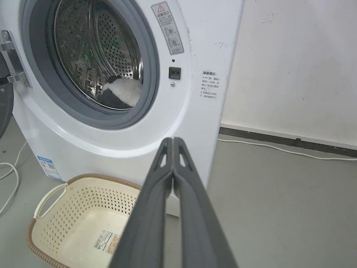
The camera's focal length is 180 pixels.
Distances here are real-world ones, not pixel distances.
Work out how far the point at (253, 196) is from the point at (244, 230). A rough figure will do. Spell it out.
Fifteen centimetres.
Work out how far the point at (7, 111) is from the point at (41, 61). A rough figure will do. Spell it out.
Sixteen centimetres.
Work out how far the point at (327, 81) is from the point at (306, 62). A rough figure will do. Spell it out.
Twelve centimetres.
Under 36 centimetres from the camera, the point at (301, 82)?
No.
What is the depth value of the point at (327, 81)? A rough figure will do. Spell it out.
Seventy-three centimetres.
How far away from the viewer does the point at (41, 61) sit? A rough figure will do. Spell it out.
Forty-three centimetres.
